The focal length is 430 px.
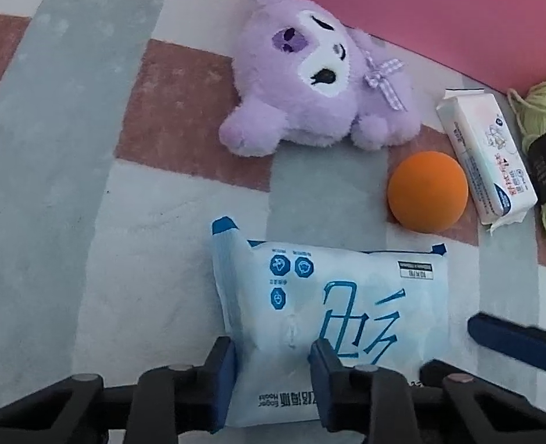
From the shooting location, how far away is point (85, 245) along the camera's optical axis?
163 millimetres

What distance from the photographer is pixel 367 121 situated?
202mm

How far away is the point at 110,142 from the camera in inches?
7.01

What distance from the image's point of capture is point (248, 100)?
6.99 inches

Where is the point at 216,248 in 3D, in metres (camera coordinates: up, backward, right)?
(-0.009, -0.159, -0.021)

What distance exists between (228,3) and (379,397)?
217mm

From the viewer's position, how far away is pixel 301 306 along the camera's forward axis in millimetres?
151

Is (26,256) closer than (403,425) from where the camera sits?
No

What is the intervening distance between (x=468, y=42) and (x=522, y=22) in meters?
0.041

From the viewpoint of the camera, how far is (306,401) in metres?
0.148

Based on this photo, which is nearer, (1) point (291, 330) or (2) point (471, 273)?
(1) point (291, 330)

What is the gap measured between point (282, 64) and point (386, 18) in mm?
105

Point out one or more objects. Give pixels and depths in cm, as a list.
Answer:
- orange sponge [427,188]: 19.7 cm
- checked rug [33,215]: 15.8 cm

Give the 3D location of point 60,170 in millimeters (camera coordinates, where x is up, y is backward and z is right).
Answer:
(23, -167, -89)

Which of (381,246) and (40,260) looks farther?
(381,246)

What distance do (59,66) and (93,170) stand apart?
5.8 centimetres

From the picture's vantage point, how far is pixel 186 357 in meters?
0.165

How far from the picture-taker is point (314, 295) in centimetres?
15.4
